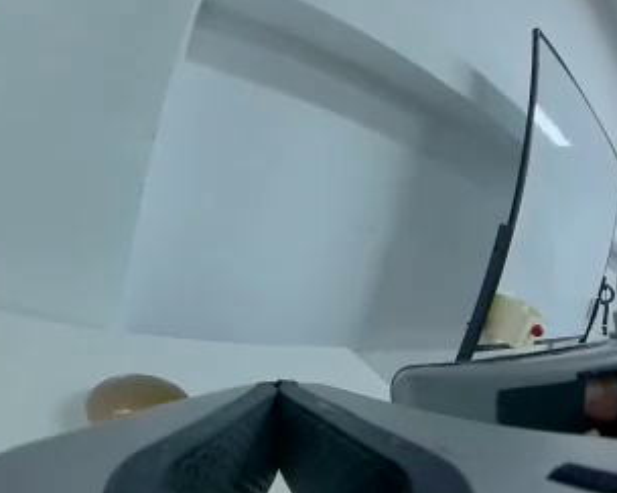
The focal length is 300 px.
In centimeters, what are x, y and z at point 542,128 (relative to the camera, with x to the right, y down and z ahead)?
(63.6, -30.5, 69.8)

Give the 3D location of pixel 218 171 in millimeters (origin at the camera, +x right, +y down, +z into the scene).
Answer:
(-207, -174, 670)

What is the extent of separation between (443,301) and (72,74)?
1.25 meters

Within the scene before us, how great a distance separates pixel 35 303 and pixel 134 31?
49.7cm

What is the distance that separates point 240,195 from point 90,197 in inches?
13.78

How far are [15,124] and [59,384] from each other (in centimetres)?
40.7

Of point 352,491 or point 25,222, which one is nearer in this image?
point 352,491

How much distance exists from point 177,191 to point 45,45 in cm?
39.2

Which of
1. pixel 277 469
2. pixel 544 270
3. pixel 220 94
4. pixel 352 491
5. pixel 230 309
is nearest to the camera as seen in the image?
pixel 352 491

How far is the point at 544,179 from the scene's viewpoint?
736mm

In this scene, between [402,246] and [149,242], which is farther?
[402,246]

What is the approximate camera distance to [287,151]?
0.73 m

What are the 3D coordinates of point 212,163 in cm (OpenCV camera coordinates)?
(-21.9, -19.2, 66.0)

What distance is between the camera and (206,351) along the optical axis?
51.9cm

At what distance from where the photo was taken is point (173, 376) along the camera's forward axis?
41.7 cm

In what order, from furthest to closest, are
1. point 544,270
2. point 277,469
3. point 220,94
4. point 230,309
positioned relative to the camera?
point 544,270 > point 230,309 > point 220,94 > point 277,469

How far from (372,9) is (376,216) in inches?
21.39

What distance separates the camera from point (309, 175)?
2.535ft

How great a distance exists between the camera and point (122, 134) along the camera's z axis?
1.369 ft

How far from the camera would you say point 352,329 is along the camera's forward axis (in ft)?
3.10

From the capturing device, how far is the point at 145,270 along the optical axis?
64.2cm

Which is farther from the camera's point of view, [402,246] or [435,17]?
[402,246]

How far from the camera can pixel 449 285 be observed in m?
1.11
